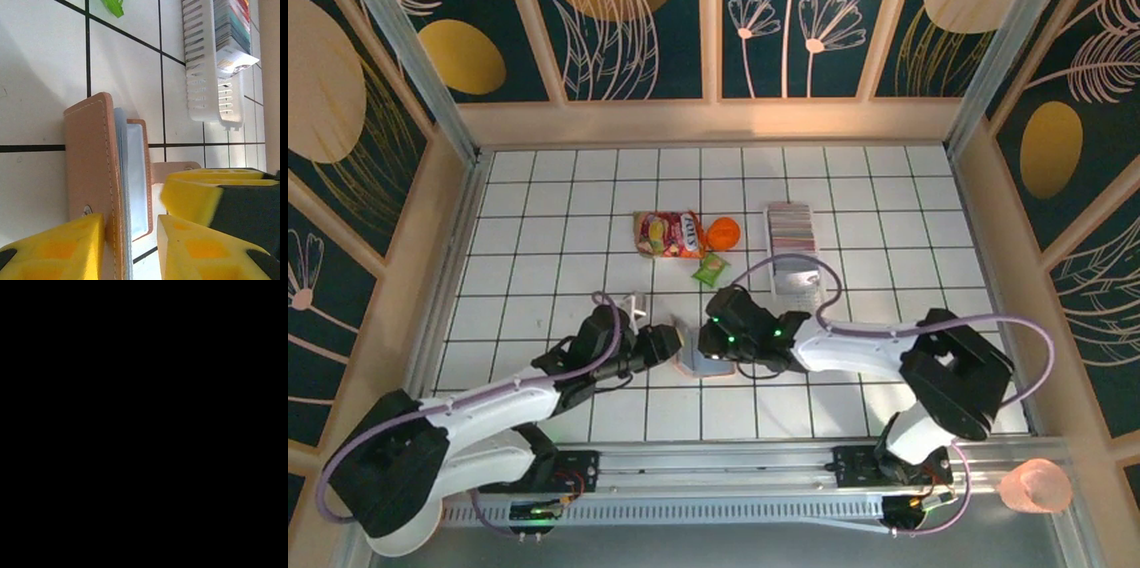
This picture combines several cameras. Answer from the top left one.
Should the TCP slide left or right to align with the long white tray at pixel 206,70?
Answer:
right
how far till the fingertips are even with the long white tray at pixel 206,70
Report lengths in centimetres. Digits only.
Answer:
20.1
